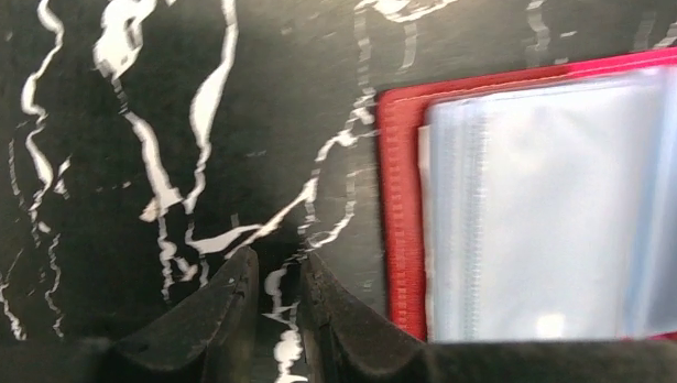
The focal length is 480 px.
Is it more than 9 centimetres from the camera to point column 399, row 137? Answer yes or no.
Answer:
yes
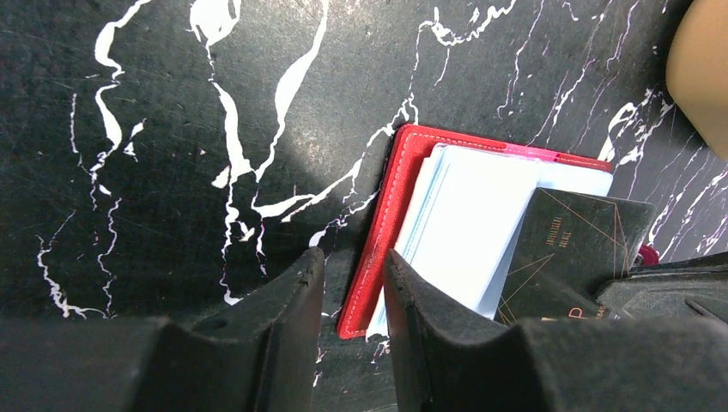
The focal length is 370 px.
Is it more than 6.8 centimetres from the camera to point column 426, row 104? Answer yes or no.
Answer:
yes
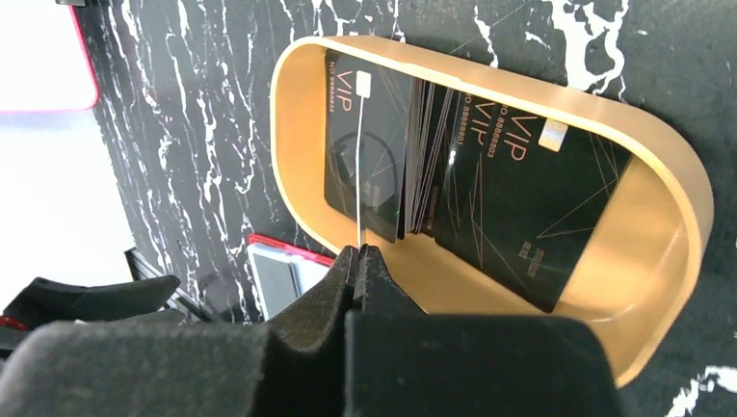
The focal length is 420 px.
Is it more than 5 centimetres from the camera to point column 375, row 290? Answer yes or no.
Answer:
yes
